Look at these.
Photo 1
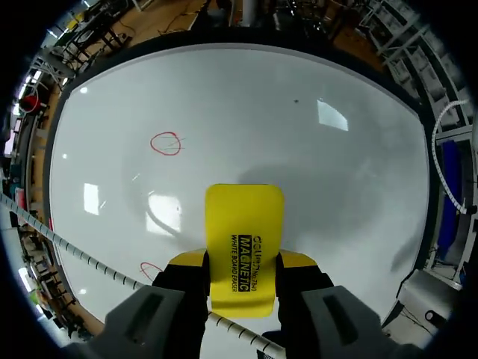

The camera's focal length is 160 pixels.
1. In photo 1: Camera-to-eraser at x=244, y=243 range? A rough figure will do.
~85 mm
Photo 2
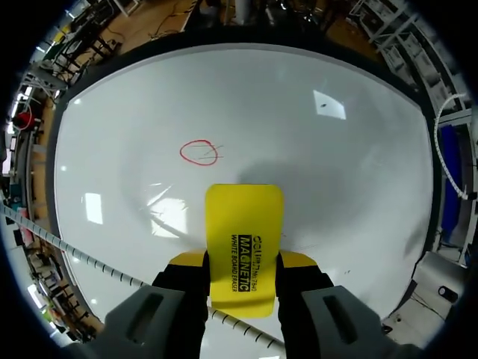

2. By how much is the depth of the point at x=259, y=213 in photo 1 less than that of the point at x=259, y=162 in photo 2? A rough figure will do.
69 mm
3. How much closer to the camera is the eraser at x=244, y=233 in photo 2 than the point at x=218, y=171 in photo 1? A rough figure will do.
69 mm
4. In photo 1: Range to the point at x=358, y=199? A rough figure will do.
~155 mm
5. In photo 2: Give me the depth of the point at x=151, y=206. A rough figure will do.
~154 mm
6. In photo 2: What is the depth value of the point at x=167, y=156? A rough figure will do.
~153 mm
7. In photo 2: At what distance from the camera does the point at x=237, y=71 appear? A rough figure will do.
~152 mm
